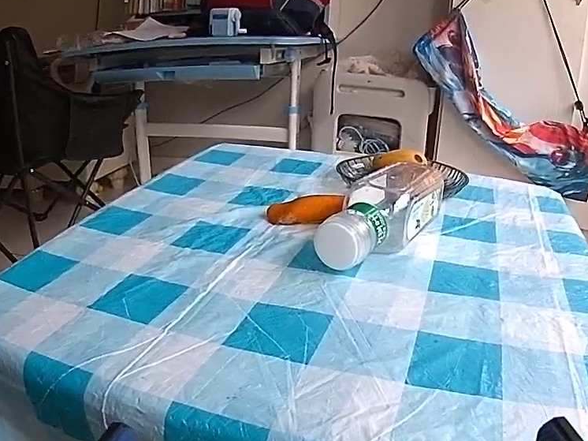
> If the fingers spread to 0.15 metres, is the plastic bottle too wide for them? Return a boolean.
false
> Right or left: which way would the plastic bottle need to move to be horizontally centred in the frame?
left
